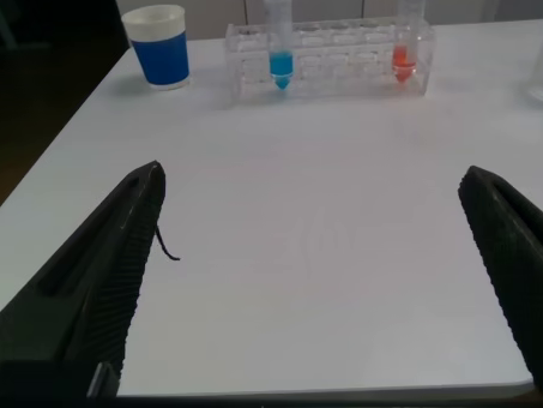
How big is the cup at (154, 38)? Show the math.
Real size: about 10.5 cm
Edges: (152, 6), (159, 89)
Apparent size = sqrt((159 - 152)^2 + (89 - 6)^2) = 83 px
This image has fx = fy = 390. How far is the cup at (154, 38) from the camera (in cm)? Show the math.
Depth = focal length * real size / apparent size = 390 * 10.5 / 83 = 49.3 cm
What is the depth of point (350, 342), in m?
0.235
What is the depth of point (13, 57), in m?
2.856
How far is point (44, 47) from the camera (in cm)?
296.9
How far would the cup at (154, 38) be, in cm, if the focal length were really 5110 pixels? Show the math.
Depth = focal length * real size / apparent size = 5110 * 10.5 / 83 = 646.4 cm
